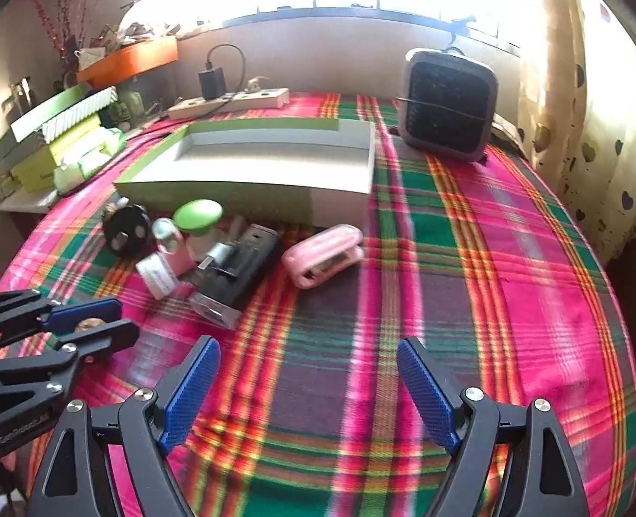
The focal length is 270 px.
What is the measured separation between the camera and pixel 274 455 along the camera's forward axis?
0.310 feet

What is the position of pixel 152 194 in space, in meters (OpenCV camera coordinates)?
(-0.145, -0.058, 0.198)

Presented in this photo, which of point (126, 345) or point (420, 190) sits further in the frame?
point (420, 190)

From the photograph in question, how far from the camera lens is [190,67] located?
0.501 meters

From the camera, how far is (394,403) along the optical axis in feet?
0.366

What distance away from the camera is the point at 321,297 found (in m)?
0.154

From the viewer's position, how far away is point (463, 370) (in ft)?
0.393

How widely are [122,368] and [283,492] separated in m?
0.115

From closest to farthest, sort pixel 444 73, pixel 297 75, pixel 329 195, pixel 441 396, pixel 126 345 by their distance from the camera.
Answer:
1. pixel 441 396
2. pixel 126 345
3. pixel 329 195
4. pixel 444 73
5. pixel 297 75

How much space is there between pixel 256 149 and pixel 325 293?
8.32 inches

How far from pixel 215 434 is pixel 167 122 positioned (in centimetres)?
57.4

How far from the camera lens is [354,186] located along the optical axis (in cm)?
23.0

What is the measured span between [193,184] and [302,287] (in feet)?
0.381

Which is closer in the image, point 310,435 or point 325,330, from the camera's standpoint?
point 310,435

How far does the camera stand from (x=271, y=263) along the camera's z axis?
6.52 inches

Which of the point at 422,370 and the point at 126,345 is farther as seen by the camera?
the point at 126,345

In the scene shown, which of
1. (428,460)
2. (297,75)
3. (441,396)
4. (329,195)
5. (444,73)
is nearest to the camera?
(441,396)

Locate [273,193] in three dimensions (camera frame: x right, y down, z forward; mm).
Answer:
(-30, -45, 177)

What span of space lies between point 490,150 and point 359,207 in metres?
0.322

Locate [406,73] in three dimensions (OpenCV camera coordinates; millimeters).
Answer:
(105, -214, 242)

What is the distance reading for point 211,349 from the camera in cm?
9.9

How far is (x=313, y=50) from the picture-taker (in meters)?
0.464

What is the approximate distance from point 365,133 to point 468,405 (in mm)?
272
